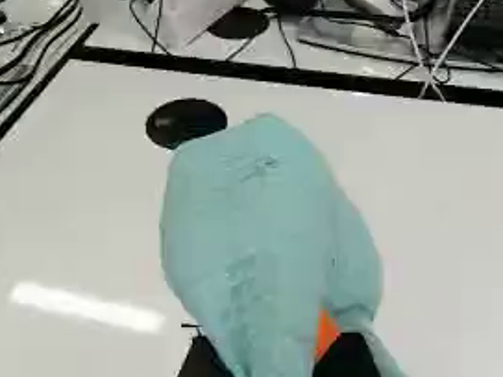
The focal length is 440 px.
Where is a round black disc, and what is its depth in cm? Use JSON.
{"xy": [184, 119], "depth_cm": 47.1}
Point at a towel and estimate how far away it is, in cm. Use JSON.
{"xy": [265, 243], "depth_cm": 12.9}
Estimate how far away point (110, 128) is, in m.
0.462
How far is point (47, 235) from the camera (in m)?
0.375
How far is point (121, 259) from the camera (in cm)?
36.1
